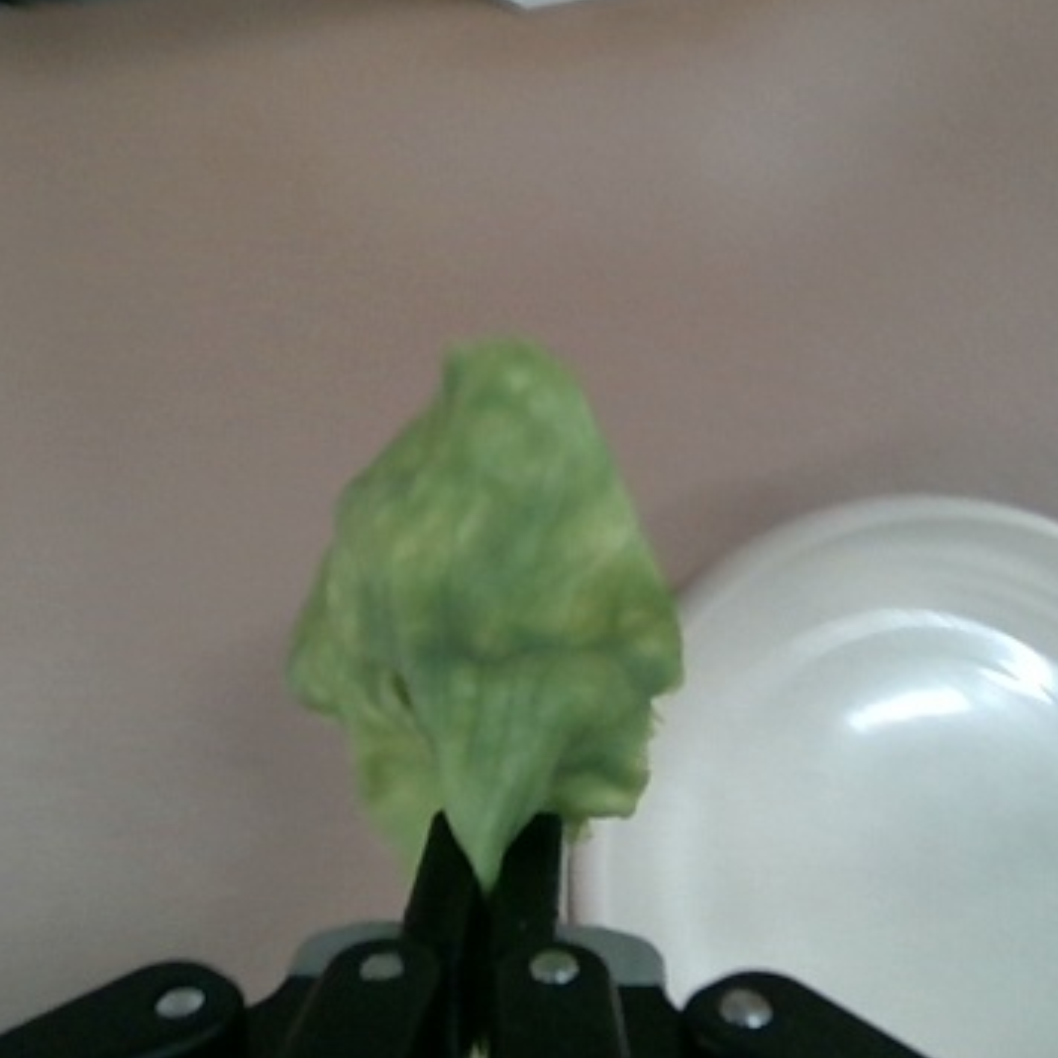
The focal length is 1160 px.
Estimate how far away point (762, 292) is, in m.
0.362
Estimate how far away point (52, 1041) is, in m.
0.103
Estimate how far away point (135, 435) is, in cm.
34.9
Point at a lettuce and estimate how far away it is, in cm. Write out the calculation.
Position in the image: (482, 598)
Edges: (386, 448), (584, 820)
Apparent span = √((584 - 386)² + (820 - 448)²) = 421 px
Physical span ≈ 5.7 cm
Depth = focal length × physical span / apparent span = 1160 × 5.7 / 421 = 15.7 cm
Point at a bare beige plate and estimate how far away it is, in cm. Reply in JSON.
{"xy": [1005, 821], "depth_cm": 32.2}
